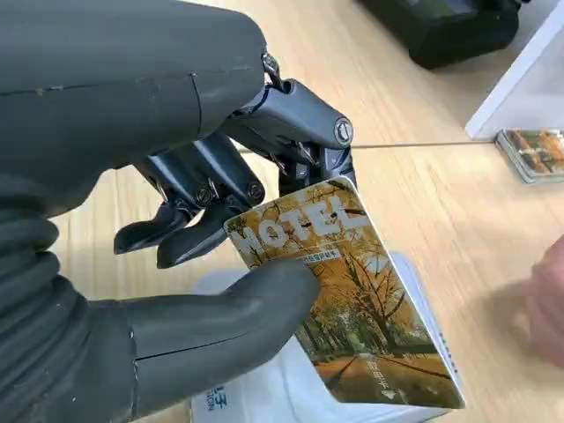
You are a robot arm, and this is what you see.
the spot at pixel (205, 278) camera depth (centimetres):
18.7
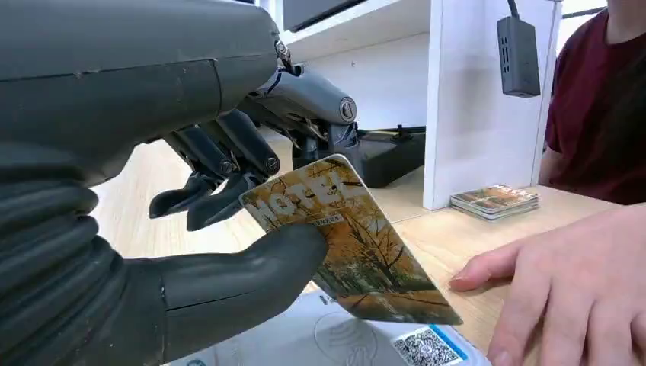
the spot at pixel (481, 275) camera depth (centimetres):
19.3
